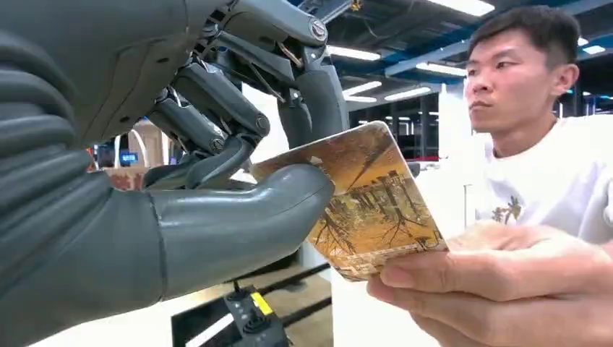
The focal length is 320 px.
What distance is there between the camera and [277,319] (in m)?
0.416

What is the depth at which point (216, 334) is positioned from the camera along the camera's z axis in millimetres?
409

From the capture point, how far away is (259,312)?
0.435 metres

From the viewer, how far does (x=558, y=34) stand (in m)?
0.479
